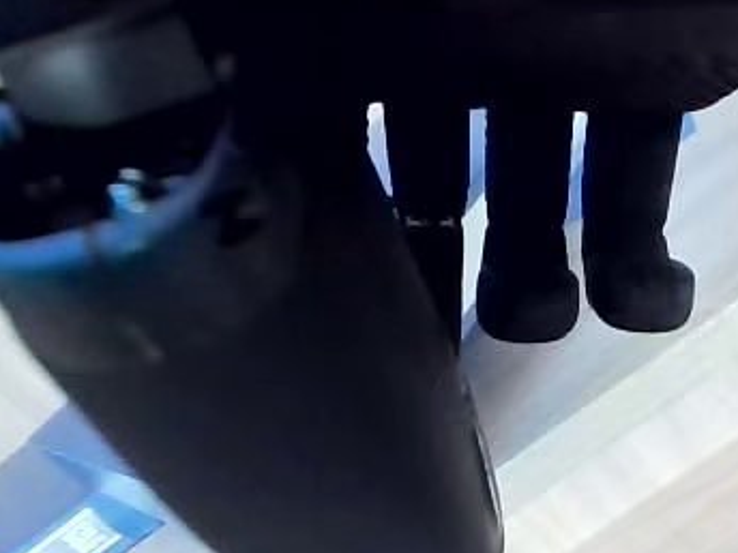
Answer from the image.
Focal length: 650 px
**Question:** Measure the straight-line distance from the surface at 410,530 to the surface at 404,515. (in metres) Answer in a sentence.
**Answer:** Measured point to point, the surface at 410,530 and the surface at 404,515 are 0.004 metres apart.

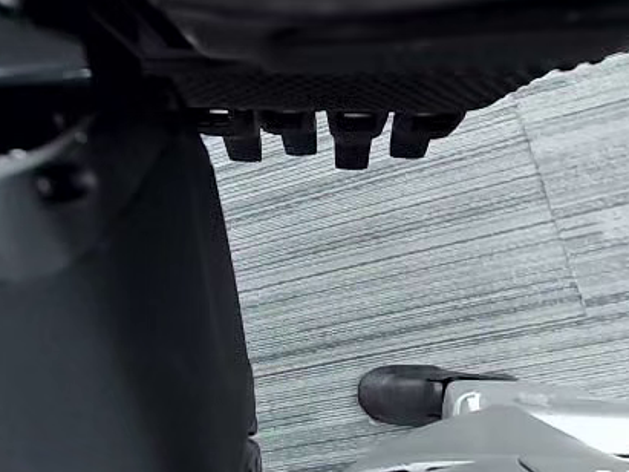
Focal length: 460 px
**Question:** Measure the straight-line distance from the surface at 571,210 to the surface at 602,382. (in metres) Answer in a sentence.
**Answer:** Measured point to point, the surface at 571,210 and the surface at 602,382 are 0.209 metres apart.

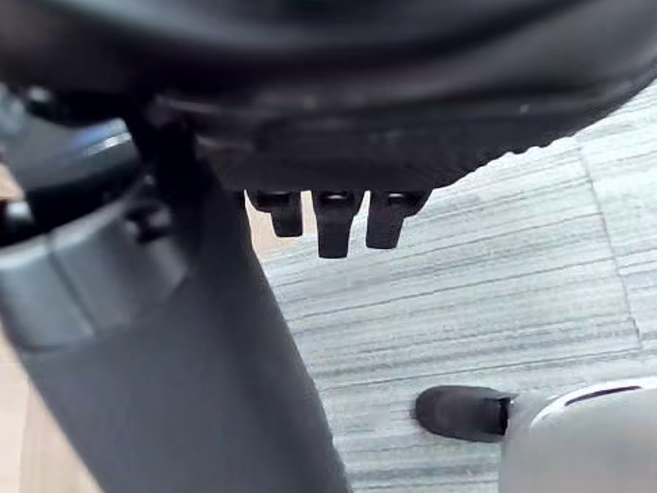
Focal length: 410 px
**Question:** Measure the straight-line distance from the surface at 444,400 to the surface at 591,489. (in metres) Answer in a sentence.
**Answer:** Measured point to point, the surface at 444,400 and the surface at 591,489 are 0.426 metres apart.

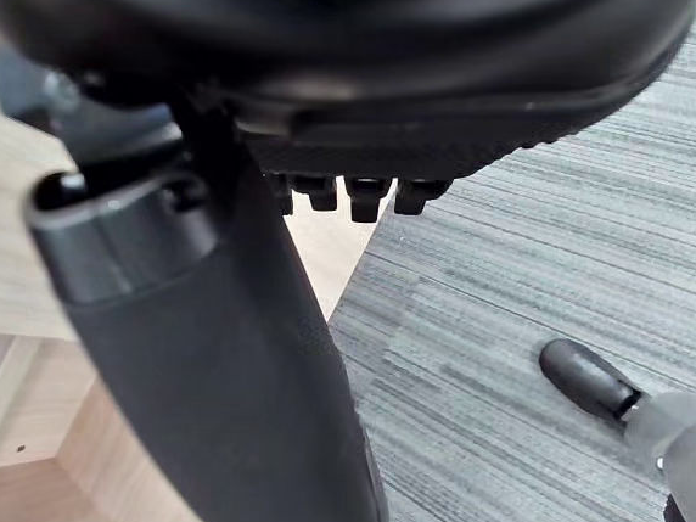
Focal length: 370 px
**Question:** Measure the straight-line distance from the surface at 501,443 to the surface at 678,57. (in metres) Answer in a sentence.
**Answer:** Measured point to point, the surface at 501,443 and the surface at 678,57 are 0.683 metres apart.

